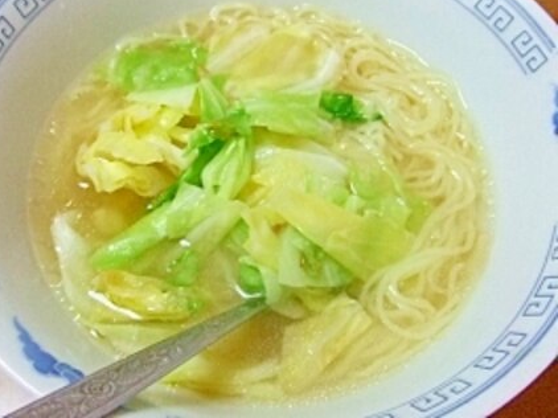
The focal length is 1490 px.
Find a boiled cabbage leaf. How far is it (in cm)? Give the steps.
Position in the image: (134, 151)
Edges: (79, 173), (181, 117)
Apparent size = √((181 − 79)² + (173 − 117)²) = 116 px
Real size ≈ 3.8 cm
Distance = focal length × real size / apparent size = 1490 × 3.8 / 116 = 48.8 cm
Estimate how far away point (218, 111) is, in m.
0.489
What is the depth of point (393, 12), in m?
0.527
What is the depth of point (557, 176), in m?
0.455
